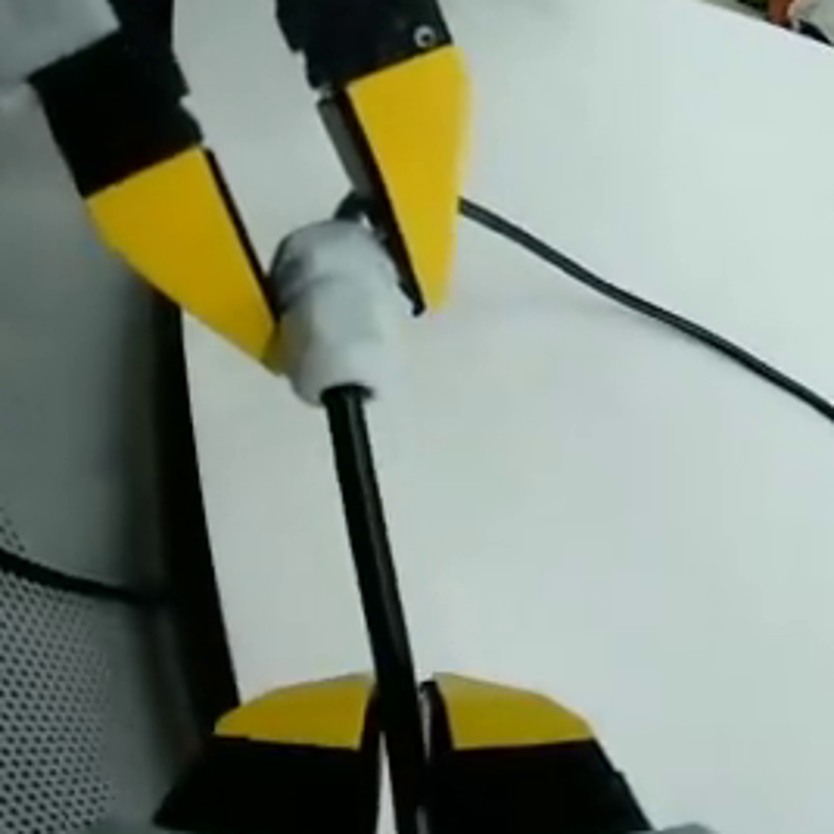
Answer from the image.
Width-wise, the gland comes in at 2.3 centimeters.
